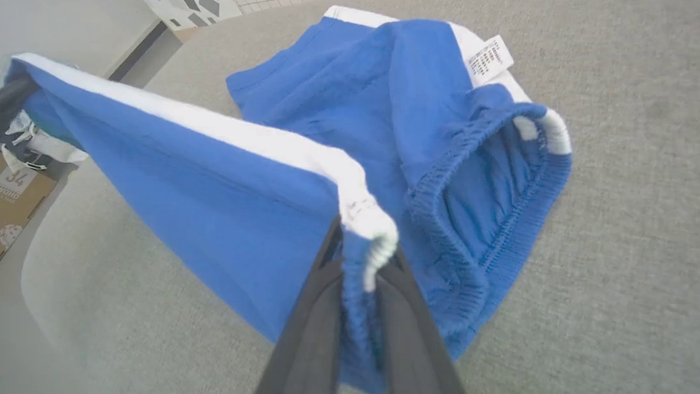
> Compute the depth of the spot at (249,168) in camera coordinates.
Approximately 12.5 centimeters.
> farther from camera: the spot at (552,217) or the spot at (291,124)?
The spot at (291,124).
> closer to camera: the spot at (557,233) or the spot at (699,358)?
The spot at (699,358).
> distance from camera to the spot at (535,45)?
Approximately 21.3 centimeters.
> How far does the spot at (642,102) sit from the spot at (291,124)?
Approximately 21.6 centimeters.
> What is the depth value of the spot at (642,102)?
Approximately 16.3 centimeters.
